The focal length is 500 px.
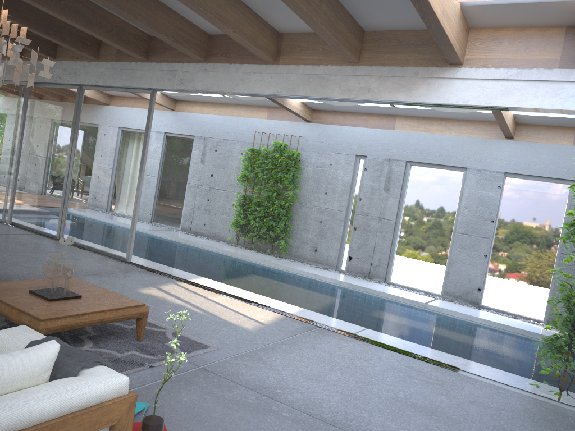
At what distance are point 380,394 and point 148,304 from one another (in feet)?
9.39

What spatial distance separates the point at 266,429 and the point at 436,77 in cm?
392

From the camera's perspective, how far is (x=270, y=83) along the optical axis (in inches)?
253

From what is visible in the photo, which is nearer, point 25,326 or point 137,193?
point 25,326

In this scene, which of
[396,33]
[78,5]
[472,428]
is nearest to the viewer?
[472,428]

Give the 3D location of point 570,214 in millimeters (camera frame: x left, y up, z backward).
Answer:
(-2635, 8, -4631)

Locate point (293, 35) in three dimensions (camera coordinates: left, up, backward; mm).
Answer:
(-74, 2265, -6247)

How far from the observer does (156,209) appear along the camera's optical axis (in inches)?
530

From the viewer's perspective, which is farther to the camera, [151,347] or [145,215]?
[145,215]

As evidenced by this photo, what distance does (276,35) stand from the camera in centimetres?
629

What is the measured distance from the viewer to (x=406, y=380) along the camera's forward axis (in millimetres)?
4637

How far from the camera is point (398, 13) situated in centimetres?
514

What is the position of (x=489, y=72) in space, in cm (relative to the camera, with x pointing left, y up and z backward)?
(-204, 144, -501)

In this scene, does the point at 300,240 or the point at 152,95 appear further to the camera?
the point at 300,240

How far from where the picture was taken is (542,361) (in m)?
4.60

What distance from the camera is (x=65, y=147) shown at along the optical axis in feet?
29.0

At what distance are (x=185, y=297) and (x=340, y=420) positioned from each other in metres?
3.25

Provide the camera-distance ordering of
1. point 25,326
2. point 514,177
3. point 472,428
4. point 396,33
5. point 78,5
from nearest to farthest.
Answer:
point 25,326
point 472,428
point 396,33
point 78,5
point 514,177

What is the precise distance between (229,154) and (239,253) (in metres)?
2.79

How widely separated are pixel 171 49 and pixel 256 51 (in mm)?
1859

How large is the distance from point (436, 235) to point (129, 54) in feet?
20.6

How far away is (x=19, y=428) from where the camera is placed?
205 cm

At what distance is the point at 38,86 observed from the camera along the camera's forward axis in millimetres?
9317
